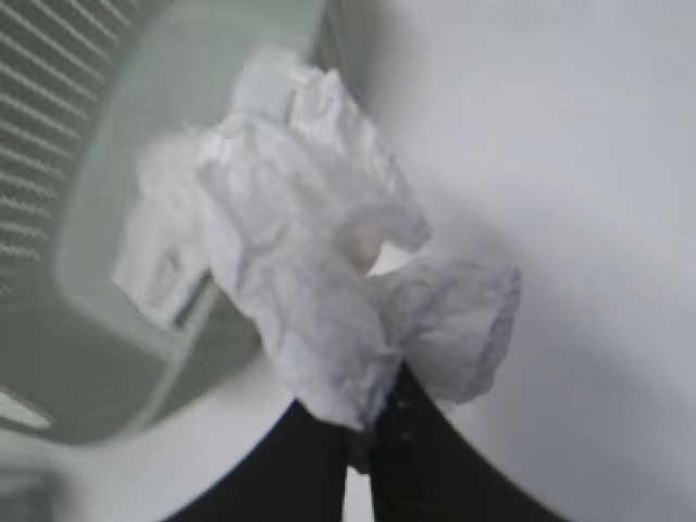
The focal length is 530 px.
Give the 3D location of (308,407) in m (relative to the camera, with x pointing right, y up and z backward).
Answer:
(-0.007, -0.028, -0.091)

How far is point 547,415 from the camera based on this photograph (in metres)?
0.227

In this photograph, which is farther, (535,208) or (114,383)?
(535,208)

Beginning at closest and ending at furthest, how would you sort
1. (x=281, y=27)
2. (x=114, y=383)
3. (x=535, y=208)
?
1. (x=114, y=383)
2. (x=535, y=208)
3. (x=281, y=27)

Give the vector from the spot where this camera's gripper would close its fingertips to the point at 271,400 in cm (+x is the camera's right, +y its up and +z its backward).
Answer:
(-3.8, -4.1, -12.7)

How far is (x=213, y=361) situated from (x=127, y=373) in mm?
61

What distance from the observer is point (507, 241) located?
0.793 feet

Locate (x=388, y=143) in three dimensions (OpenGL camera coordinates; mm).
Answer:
(20, 48, -258)

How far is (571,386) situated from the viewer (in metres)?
0.227

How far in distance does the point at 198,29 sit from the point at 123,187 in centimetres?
9.1

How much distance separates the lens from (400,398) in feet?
0.304

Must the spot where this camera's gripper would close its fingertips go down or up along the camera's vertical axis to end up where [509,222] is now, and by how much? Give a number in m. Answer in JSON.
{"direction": "up", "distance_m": 0.041}

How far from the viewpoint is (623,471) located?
0.219m

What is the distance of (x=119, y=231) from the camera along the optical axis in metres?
0.271

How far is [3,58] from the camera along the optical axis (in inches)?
9.24

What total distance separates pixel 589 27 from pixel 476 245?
11.5 centimetres

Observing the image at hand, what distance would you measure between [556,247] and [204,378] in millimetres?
157

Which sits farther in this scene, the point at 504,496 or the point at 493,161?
the point at 493,161

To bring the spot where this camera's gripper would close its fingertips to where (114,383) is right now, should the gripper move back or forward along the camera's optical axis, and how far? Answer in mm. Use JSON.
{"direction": "forward", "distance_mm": 92}

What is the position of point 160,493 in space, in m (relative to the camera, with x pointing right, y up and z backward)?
(-0.086, -0.115, -0.248)

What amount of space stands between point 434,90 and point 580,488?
185 mm

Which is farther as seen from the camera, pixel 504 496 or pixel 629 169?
pixel 629 169

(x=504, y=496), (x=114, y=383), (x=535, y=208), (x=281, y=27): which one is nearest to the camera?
(x=504, y=496)

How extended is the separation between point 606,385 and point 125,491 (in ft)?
0.722

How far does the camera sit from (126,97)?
0.283 metres

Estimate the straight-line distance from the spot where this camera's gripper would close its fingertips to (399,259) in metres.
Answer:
0.132

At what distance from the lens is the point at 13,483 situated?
9.29 inches
